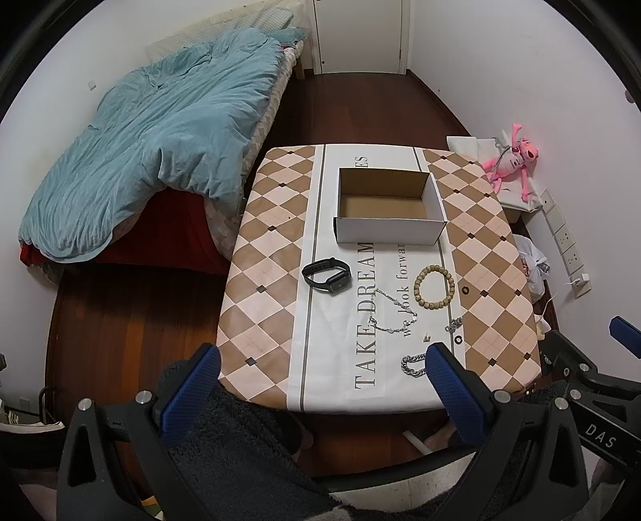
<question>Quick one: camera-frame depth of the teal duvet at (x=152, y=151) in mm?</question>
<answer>About 384 millimeters from the camera.</answer>
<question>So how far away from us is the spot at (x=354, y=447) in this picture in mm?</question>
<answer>626 millimeters from the camera.</answer>
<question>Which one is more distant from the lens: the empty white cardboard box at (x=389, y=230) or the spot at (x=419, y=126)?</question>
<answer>The spot at (x=419, y=126) is more distant.</answer>
